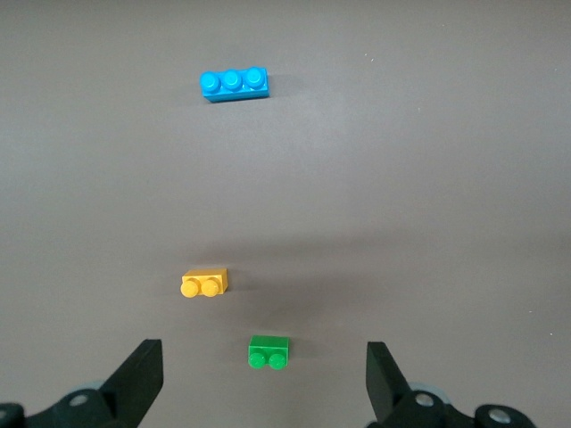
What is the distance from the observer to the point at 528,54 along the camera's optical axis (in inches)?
20.23

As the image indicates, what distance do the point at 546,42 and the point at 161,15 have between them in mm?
576

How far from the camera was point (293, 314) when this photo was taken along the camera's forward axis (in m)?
0.58

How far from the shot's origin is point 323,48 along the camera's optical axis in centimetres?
51.9

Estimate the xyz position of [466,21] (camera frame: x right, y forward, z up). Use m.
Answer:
(0.265, 0.510, 0.292)

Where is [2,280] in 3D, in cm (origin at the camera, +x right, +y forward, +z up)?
(-48.3, 57.9, -10.6)

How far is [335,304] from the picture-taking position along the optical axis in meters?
0.57

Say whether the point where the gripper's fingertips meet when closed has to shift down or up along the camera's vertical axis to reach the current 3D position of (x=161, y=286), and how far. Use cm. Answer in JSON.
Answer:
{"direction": "down", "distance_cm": 5.3}

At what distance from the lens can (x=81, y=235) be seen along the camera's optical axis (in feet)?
1.86

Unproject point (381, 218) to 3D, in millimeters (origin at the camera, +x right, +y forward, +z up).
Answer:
(149, 552, 0)

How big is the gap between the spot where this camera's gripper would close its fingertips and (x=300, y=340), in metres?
0.44

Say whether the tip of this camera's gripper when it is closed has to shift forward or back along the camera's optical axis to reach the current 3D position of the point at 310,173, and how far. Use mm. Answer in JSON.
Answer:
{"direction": "forward", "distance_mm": 380}

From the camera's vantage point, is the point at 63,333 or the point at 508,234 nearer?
the point at 508,234

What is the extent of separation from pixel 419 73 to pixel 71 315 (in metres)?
0.69

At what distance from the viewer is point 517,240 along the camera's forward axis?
55.2 cm

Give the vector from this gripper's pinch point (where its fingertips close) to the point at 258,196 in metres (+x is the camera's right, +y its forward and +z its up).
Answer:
(-0.037, 0.387, 0.096)

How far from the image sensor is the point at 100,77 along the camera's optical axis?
0.53 m

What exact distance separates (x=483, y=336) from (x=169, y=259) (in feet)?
1.77

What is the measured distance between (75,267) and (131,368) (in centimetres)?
54.2

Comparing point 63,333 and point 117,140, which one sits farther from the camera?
point 63,333

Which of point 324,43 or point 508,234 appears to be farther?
point 508,234

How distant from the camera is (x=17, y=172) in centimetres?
55.3

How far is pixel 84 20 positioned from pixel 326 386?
0.70 m

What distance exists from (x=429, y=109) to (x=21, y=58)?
632mm

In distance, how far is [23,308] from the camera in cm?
58.5
